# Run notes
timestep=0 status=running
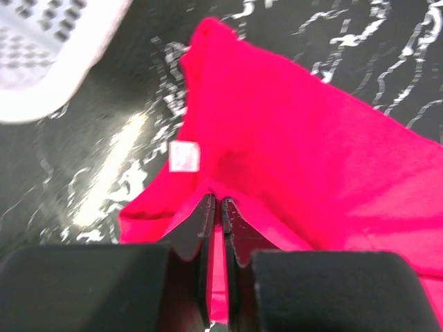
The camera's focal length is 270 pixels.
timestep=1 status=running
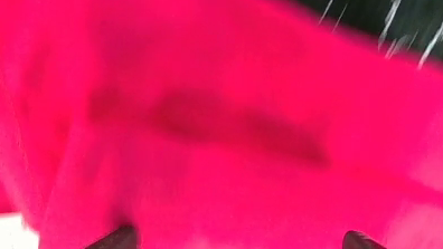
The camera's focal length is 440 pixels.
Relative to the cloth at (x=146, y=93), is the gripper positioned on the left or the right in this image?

right

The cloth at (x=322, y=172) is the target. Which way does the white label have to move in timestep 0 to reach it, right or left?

right

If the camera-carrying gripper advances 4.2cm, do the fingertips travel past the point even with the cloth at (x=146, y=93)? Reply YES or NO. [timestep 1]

YES

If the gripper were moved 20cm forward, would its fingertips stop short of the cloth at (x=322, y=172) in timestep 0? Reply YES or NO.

NO

